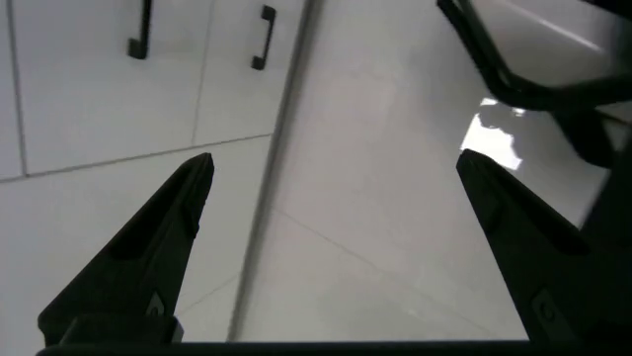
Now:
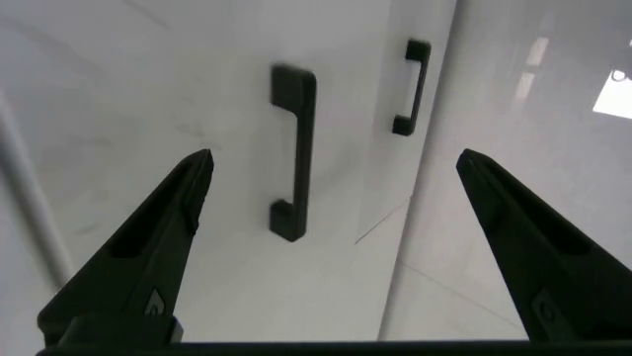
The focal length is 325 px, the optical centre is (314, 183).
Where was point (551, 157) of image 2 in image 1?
[366, 106]
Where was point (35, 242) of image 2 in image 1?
out of view
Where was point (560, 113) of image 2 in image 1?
[372, 76]
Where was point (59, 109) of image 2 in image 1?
out of view
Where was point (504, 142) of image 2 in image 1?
[342, 95]
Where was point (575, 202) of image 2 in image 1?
[378, 137]
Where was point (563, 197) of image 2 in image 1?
[372, 134]
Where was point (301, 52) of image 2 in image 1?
out of view
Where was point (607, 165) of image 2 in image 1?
[393, 111]
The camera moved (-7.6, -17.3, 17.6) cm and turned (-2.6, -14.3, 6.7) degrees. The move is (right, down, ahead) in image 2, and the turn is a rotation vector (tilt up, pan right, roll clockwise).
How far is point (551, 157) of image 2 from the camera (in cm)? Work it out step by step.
Match in image 1: (366, 106)
Lens distortion: small
Corrected for the turn = (366, 106) rotated by (2.6, 14.3, -6.7) degrees = (444, 73)
Parallax in x = 444 - 551 = -107 px
Pixels from centre = 444 - 314 = 130 px
Depth = (focal length * move right - pixels from centre * move ahead) / parallax = (325 * (-7.6) - 130 * 17.6) / (-107) = (-2470 - 2288) / (-107) = -4758 / (-107) = 44.5 cm
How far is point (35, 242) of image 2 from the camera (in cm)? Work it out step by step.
Match in image 1: out of view, so can't triangulate
Depth by eye: about 14.2 cm
